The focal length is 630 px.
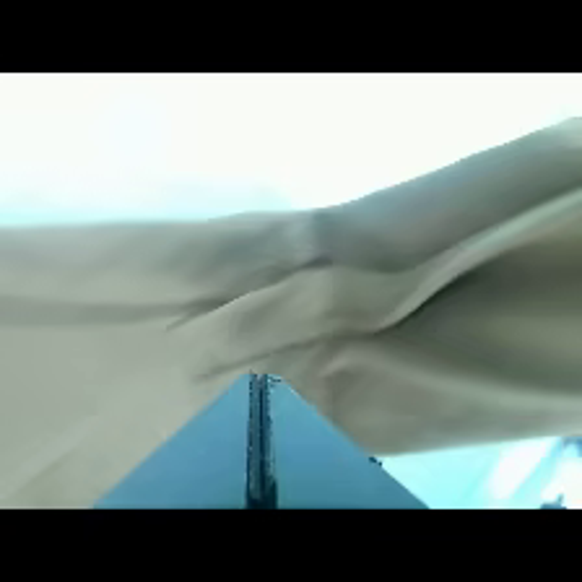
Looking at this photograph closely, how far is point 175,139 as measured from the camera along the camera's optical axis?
0.345 m

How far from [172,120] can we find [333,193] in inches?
5.05

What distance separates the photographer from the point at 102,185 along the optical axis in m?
0.319

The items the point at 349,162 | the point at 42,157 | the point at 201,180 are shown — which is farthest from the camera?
the point at 349,162

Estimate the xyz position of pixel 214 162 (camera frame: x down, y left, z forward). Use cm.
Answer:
(-8.1, 3.3, 36.3)

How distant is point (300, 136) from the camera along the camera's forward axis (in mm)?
405

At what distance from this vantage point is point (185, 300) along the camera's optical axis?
0.350 m

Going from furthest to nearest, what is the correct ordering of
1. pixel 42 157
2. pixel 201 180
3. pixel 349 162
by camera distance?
pixel 349 162, pixel 201 180, pixel 42 157

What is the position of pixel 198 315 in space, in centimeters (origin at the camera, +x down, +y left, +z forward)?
(0.8, 4.1, 35.6)

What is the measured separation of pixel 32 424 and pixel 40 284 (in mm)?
68

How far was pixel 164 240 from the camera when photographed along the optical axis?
1.116ft

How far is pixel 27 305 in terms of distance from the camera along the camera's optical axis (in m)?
0.294

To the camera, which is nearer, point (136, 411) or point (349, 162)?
point (136, 411)

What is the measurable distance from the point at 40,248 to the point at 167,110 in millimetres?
105

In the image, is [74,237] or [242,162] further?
[242,162]

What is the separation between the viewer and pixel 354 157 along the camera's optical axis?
43.4cm

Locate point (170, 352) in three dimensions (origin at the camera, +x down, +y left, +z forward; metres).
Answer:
(0.028, 0.056, 0.346)

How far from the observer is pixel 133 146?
1.078ft

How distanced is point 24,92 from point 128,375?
148 mm

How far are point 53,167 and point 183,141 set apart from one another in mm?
77

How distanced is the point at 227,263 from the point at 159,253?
4.4 cm

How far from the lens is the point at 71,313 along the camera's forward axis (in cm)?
30.9
